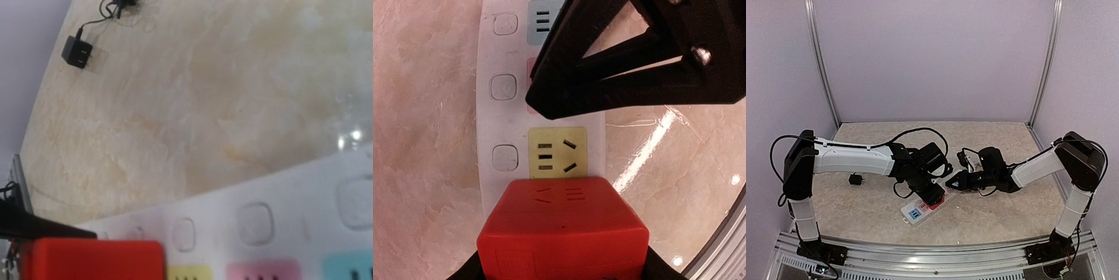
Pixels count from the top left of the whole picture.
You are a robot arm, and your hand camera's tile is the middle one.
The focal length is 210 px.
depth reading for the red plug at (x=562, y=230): 6.2 centimeters
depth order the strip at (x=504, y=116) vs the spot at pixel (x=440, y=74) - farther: The spot at pixel (x=440, y=74)
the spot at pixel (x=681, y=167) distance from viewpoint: 15.4 centimeters
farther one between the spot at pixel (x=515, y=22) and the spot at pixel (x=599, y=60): The spot at pixel (x=515, y=22)
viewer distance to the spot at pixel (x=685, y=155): 15.4 centimeters
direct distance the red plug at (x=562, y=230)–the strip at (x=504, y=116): 7.6 centimeters
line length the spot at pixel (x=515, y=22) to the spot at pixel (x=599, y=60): 6.7 centimeters
